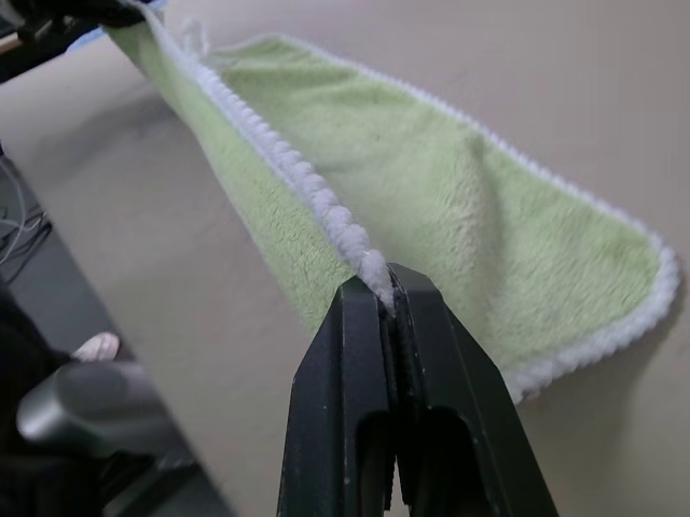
Estimate, in the real 3D scene, the distance from the spot at x=176, y=330 to the spot at x=483, y=395. (in meters) Return JSON.

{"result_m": 0.189}

Depth reading at the spot at x=176, y=330 in meters? Return JSON.

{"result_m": 0.217}

Range to the spot at x=218, y=313 in meters? Return JSON.

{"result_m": 0.216}

